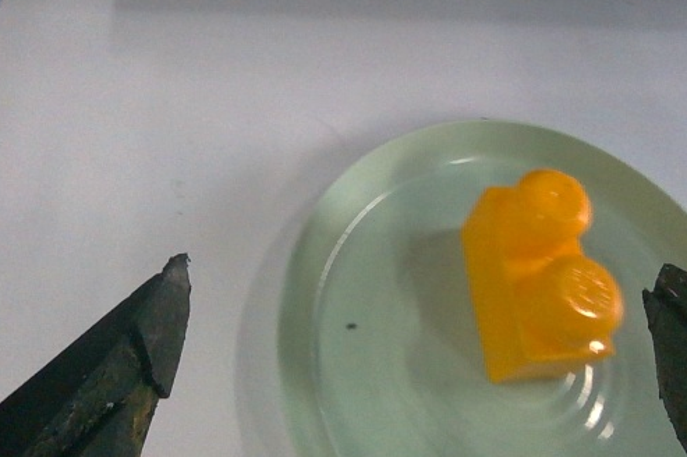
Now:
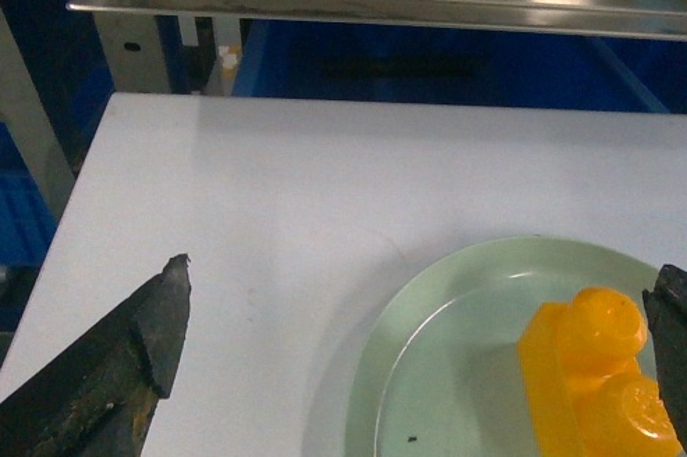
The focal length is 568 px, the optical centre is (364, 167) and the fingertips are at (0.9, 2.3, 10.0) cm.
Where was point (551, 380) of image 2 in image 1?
[493, 264]
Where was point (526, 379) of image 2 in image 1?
[468, 263]
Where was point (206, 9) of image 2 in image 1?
out of view
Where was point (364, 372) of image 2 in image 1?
[299, 264]
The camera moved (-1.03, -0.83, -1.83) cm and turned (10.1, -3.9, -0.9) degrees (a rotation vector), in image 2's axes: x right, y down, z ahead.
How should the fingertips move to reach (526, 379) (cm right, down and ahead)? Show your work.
Match in image 1: (468, 263)
Lens distortion: small
With the camera's turn undone = (468, 263) rotated by (-10.1, 3.9, 0.9) degrees = (512, 375)
Disparity in x = 512 - 526 = -14 px
Pixels from centre = 512 - 364 = 148 px
Depth = (focal length · move right - pixels from centre · move ahead) / disparity = (568 · (-1.03) - 148 · (-1.83)) / (-14) = (-585.04 - (-270.84)) / (-14) = -314.2 / (-14) = 22.4 cm
Right of the camera = (x - centre x) · depth / focal length = (526 - 364) · 22.4 / 568 = 6.4 cm
Down from the camera = (y - centre y) · depth / focal length = (379 - 167) · 22.4 / 568 = 8.4 cm
From the fingertips = (right, down, depth) - fingertips = (6.4, 8.4, 22.4) - (0.9, 2.3, 10.0) = (5.5, 6.1, 12.4) cm
Is that point where the fingertips would close? no
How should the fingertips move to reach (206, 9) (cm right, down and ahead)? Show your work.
Match in image 1: out of view, so can't triangulate
Depth ≈ 26.7 cm
Right of the camera = (x - centre x) · depth / focal length = (206 - 364) · 26.7 / 568 = -7.4 cm
Down from the camera = (y - centre y) · depth / focal length = (9 - 167) · 26.7 / 568 = -7.4 cm
From the fingertips = (right, down, depth) - fingertips = (-7.4, -7.4, 26.7) - (0.9, 2.3, 10.0) = (-8.3, -9.7, 16.7) cm
Is that point where the fingertips would close? no
